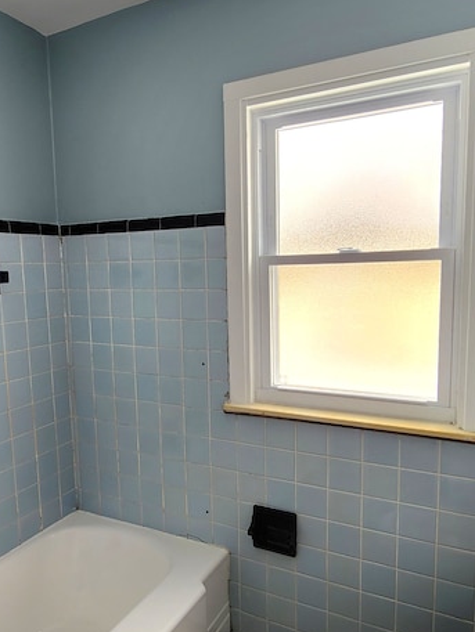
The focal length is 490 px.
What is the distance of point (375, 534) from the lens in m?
1.60

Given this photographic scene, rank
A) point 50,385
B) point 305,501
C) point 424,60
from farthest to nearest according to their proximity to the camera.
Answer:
point 50,385
point 305,501
point 424,60

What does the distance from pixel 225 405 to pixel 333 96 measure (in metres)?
1.10

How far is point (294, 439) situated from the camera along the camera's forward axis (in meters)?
1.70

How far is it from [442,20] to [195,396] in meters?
1.41

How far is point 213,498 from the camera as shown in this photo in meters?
1.85

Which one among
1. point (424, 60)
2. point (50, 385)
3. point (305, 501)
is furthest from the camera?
point (50, 385)

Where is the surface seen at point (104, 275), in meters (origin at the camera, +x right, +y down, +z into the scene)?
(-0.55, -0.16, 1.98)

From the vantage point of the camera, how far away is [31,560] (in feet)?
6.01

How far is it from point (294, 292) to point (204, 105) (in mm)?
733

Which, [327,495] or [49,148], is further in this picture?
[49,148]

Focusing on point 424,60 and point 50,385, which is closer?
point 424,60

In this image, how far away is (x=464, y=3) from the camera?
1403 mm

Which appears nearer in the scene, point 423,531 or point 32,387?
point 423,531

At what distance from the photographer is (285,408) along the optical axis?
1.73 metres

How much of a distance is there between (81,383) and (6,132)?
104cm

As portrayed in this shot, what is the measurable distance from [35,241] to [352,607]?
1790 millimetres

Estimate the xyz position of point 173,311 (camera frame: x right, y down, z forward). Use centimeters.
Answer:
(-25, -1, 186)

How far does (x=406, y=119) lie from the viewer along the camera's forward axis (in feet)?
5.10

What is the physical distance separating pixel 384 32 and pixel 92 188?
117 cm

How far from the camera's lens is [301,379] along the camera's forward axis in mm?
1772

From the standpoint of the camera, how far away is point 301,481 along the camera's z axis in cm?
170

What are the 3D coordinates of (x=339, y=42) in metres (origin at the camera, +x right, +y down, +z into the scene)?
(0.31, -0.83, 1.55)
